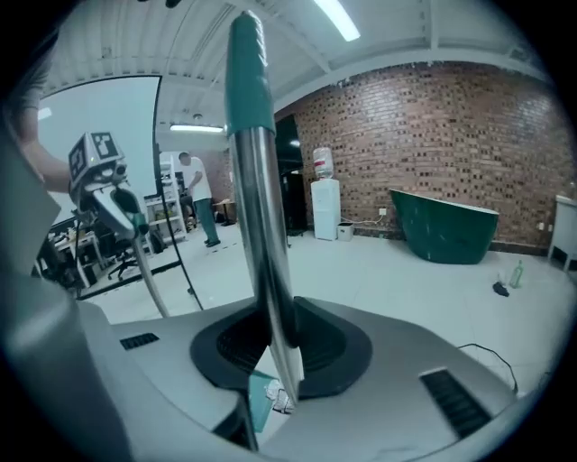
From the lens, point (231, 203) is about 4.11 metres away.
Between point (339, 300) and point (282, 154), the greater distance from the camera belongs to point (282, 154).
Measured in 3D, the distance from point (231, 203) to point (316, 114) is 3.38 metres.
